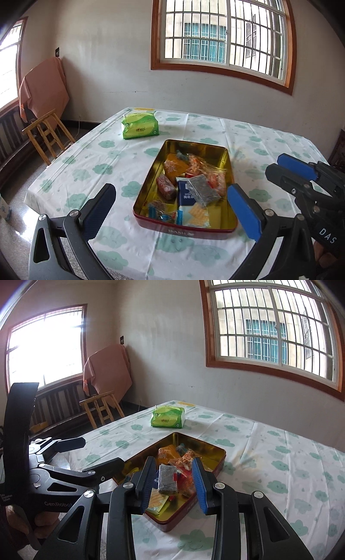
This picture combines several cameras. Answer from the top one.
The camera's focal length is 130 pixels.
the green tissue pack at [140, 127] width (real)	4 inches
